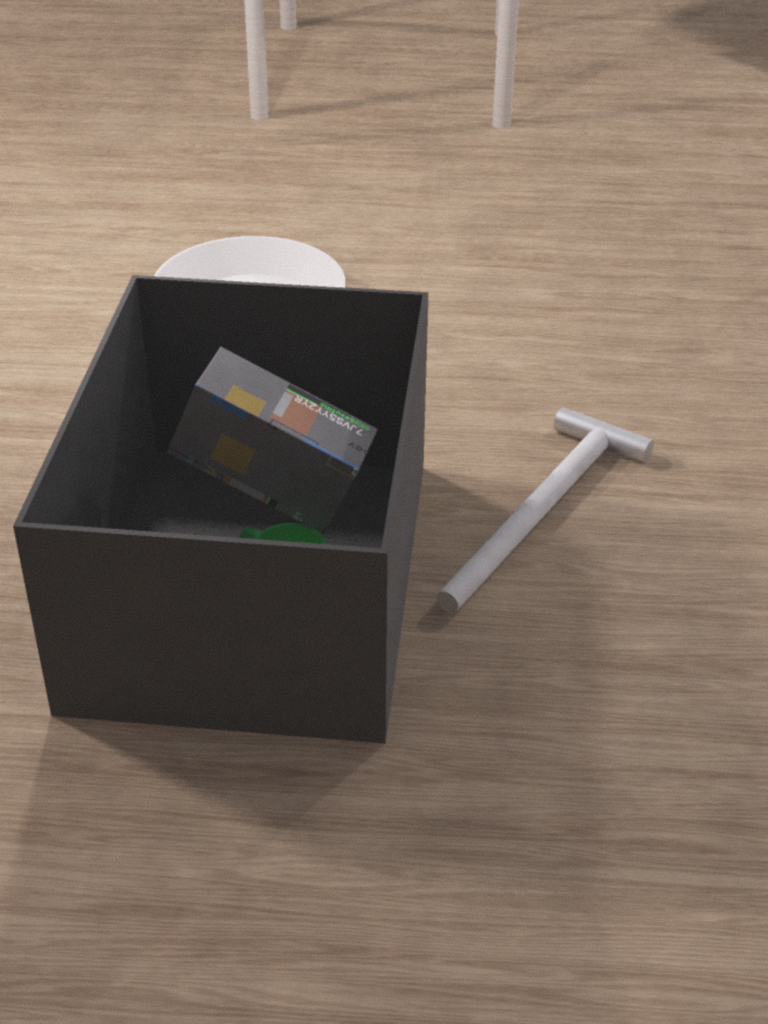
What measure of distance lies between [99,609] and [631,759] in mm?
473

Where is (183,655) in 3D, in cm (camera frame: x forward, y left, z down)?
(123.0, 17.0, 12.1)

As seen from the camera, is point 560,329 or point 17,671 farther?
point 560,329

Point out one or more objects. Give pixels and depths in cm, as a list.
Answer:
- box (271, 440): 131.7 cm

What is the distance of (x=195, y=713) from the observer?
50.17 inches

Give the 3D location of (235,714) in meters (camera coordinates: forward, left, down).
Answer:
(1.270, 0.130, 0.177)

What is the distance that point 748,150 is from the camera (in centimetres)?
220.4

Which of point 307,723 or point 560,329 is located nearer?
point 307,723

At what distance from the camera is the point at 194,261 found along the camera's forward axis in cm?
186.8

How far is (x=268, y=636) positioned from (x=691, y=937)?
0.411 meters

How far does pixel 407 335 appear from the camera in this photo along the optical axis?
4.828ft

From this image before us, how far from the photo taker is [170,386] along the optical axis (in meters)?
1.542

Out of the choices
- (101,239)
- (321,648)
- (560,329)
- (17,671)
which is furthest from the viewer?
(101,239)

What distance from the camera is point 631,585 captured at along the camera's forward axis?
4.713ft

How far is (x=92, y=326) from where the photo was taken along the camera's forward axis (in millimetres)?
1804

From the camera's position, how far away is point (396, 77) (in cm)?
241.2

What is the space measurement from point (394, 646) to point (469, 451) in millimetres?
369

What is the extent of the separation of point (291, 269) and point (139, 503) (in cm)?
49.1
